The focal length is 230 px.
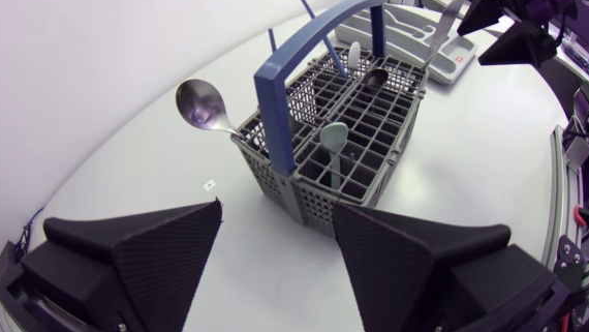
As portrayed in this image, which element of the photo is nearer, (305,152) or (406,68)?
(305,152)

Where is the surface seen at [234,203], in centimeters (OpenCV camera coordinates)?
(-8.6, 5.4, 32.5)

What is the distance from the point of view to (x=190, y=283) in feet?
0.253

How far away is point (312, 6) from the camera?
0.784 m

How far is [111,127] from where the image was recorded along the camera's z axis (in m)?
0.482

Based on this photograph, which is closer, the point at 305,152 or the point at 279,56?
the point at 279,56

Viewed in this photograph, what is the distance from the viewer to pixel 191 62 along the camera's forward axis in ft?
1.890

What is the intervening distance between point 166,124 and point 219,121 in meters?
0.328

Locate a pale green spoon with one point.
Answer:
(332,144)

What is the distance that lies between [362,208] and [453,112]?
1.313ft

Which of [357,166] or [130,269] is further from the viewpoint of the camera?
[357,166]

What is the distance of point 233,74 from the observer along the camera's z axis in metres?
0.537

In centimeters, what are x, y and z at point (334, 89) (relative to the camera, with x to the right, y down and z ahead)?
(4.7, -8.8, 25.9)

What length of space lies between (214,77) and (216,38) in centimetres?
15.2

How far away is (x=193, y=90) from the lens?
18.8 centimetres

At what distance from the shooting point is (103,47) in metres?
0.364

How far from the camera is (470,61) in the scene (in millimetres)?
447

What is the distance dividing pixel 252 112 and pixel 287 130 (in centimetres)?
29.6
